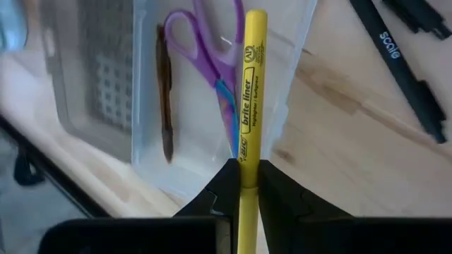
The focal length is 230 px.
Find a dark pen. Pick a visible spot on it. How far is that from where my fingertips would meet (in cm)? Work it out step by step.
Where the fingertips would meet: pixel (249, 169), depth ≈ 11.0 cm
Dark pen: pixel (164, 99), depth ≈ 22.7 cm
Forward = object depth - fingertip depth = 22.7 - 11.0 = 11.7 cm
Right of the fingertips ≈ -7.3 cm
Down from the fingertips ≈ -5.0 cm
Distance = sqrt(forward^2 + right^2 + down^2) = sqrt(11.7^2 + (-7.3)^2 + (-5.0)^2) = 14.7 cm
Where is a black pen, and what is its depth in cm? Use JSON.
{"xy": [403, 67], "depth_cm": 14.1}
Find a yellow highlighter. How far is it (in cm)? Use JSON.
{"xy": [248, 99], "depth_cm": 9.3}
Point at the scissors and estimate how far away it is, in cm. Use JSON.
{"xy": [212, 63], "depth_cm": 18.8}
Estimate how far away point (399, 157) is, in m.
0.163
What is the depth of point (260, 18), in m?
0.088
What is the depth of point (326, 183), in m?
0.193
